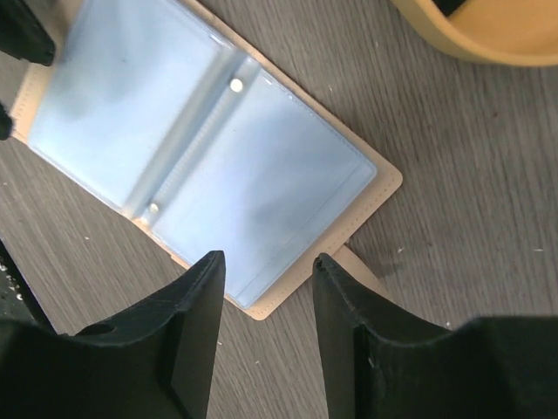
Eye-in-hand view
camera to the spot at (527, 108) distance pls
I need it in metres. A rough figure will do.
0.14 m

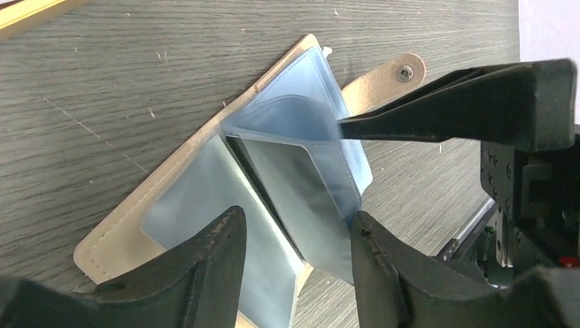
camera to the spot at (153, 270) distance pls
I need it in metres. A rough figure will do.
0.09 m

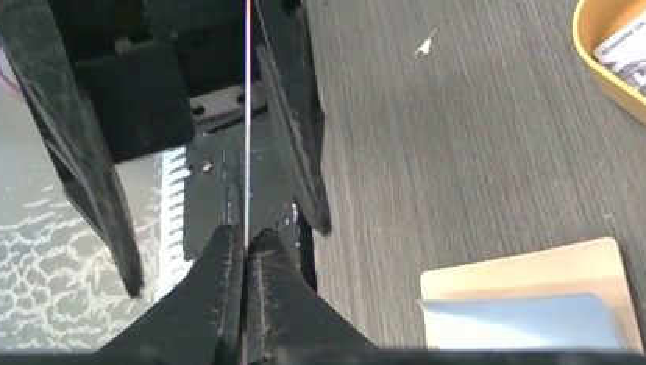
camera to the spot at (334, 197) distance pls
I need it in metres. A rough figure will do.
0.45 m

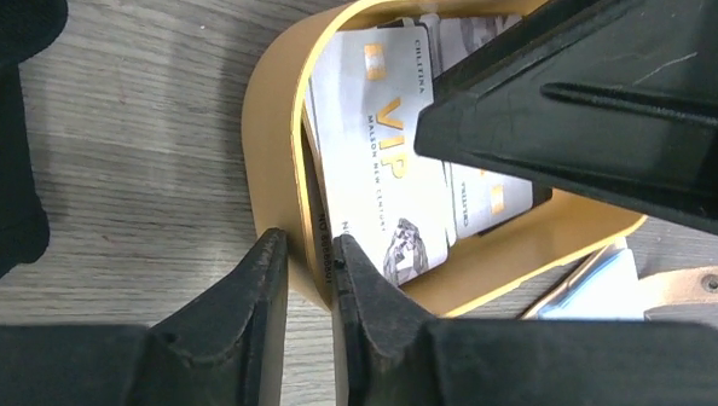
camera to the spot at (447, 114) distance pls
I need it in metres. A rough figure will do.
0.14 m

